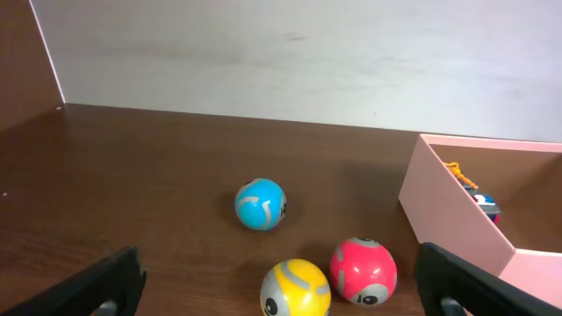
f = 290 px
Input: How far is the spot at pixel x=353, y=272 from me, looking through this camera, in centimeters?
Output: 24.7
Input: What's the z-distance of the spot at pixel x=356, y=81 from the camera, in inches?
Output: 23.0
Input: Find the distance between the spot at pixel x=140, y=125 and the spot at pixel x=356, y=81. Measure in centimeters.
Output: 45.6
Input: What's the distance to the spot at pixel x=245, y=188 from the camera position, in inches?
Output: 13.0
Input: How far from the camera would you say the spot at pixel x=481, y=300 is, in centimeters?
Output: 6.5
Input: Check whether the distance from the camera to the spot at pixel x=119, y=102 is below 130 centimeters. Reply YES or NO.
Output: YES.
